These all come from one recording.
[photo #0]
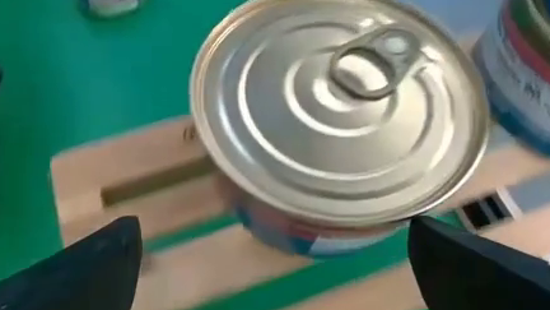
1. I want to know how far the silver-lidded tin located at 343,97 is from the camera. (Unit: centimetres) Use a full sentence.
The depth of the silver-lidded tin located at 343,97 is 12.8 centimetres.
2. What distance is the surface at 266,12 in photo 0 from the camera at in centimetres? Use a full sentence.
The distance from the camera to the surface at 266,12 in photo 0 is 13.8 centimetres.
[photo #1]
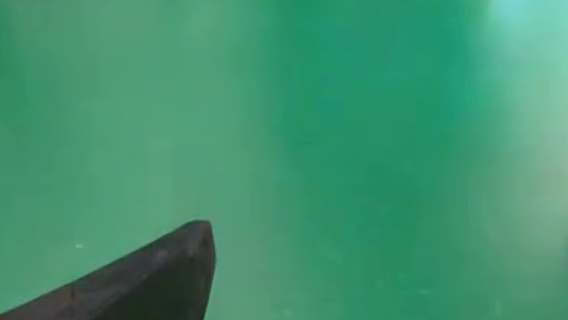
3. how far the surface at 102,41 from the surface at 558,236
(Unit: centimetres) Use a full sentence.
From the surface at 102,41 to the surface at 558,236 it is 36.6 centimetres.
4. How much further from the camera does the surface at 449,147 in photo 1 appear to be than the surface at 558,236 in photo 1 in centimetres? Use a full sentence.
The camera's distance to the surface at 449,147 in photo 1 is greater than its distance to the surface at 558,236 in photo 1 by 6.0 centimetres.
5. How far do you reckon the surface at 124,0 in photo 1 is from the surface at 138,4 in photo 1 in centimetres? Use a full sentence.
The surface at 124,0 in photo 1 and the surface at 138,4 in photo 1 sit about 1.5 centimetres from each other.
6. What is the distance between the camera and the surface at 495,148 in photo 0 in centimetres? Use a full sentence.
Along the camera's viewing axis, the surface at 495,148 in photo 0 is 17.0 centimetres out.
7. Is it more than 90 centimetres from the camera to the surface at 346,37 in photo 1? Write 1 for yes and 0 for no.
0
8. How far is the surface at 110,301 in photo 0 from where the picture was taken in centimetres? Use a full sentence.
The estimated depth of the surface at 110,301 in photo 0 from the camera is 8.3 centimetres.
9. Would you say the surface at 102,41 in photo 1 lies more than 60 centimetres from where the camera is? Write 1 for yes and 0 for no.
0
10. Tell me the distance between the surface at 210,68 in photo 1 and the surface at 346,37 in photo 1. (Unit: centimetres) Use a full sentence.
The 3D distance between the surface at 210,68 in photo 1 and the surface at 346,37 in photo 1 comes to 12.5 centimetres.
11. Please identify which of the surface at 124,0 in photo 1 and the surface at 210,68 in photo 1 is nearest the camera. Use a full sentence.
Weighing the surface at 124,0 in photo 1 against the surface at 210,68 in photo 1 for camera distance, the nearer is the surface at 210,68 in photo 1.
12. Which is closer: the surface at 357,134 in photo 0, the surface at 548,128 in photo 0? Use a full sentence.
In the depth comparison of the surface at 357,134 in photo 0 and the surface at 548,128 in photo 0, the closer one is the surface at 357,134 in photo 0.
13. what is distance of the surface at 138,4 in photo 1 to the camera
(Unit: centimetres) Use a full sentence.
Along the camera's viewing axis, the surface at 138,4 in photo 1 is 47.1 centimetres out.
